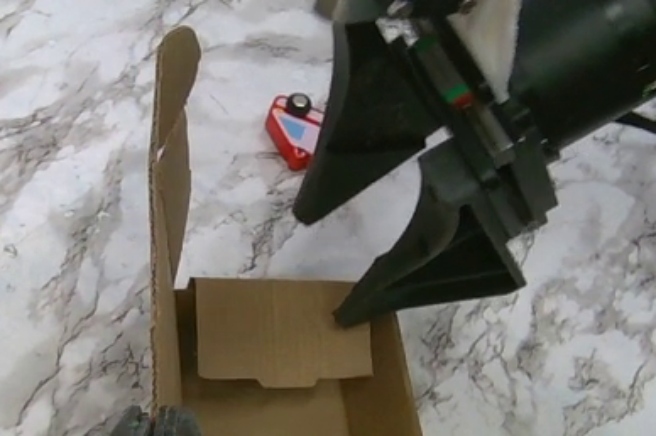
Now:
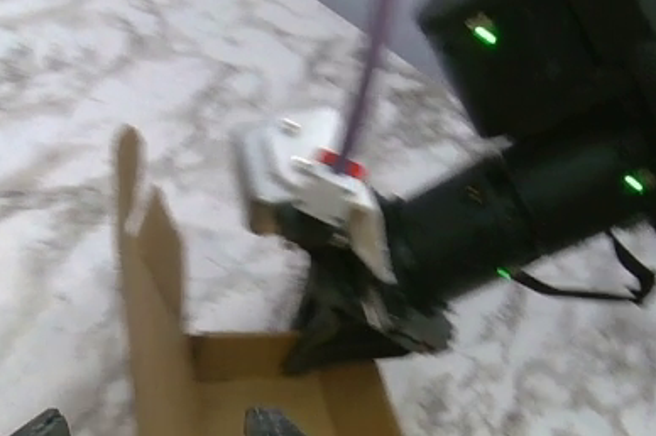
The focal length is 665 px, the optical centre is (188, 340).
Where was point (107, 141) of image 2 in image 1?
[55, 61]
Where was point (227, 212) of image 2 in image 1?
[196, 133]
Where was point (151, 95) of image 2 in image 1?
[105, 2]
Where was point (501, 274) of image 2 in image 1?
moved
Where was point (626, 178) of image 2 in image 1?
moved
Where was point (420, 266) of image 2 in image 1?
moved
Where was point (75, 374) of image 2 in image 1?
[28, 337]
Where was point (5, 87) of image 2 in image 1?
out of view
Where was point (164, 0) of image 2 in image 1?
out of view
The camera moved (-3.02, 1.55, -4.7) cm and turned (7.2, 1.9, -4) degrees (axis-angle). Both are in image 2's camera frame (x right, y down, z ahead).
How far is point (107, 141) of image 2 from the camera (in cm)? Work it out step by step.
In image 1: (55, 61)
Lens distortion: small
Corrected for the turn = (55, 61) rotated by (-7.2, -1.9, 4) degrees = (55, 144)
Disparity in x = 55 - 107 = -52 px
Pixels from centre = 55 - 188 = -133 px
Depth = (focal length * move right - pixels from centre * move ahead) / disparity = (665 * (-3.02) - (-133) * (-4.7)) / (-52) = (-2008.3 - 625.1) / (-52) = -2633.4 / (-52) = 50.6 cm
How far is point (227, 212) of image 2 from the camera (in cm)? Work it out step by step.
In image 1: (196, 133)
Lens distortion: small
Corrected for the turn = (196, 133) rotated by (-7.2, -1.9, 4) degrees = (185, 222)
Disparity in x = 185 - 227 = -42 px
Pixels from centre = 185 - 188 = -3 px
Depth = (focal length * move right - pixels from centre * move ahead) / disparity = (665 * (-3.02) - (-3) * (-4.7)) / (-42) = (-2008.3 - 14.1) / (-42) = -2022.4 / (-42) = 48.2 cm
